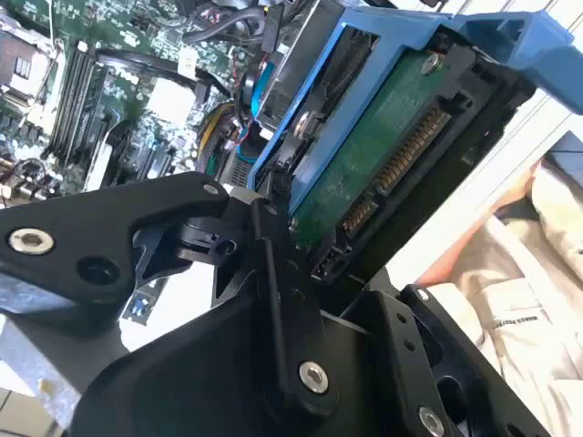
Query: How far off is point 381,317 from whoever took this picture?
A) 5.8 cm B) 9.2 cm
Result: B
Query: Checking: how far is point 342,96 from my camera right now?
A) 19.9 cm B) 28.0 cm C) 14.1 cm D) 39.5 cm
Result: C
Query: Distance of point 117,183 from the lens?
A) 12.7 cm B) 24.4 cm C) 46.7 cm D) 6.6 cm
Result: C
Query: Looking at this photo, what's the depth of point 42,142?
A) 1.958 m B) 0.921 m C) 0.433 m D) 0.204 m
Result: C
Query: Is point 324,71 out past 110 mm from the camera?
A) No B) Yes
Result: B
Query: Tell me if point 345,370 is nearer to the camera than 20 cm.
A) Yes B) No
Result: A
